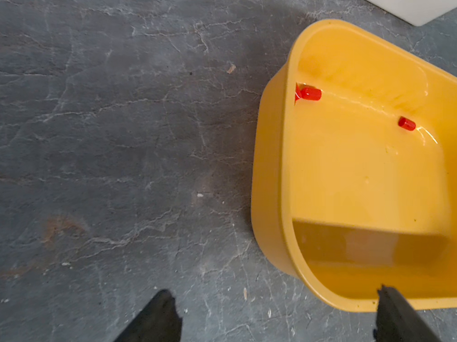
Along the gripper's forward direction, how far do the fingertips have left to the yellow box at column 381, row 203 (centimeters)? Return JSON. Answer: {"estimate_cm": 15.2}
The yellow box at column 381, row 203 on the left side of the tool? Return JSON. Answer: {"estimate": false}
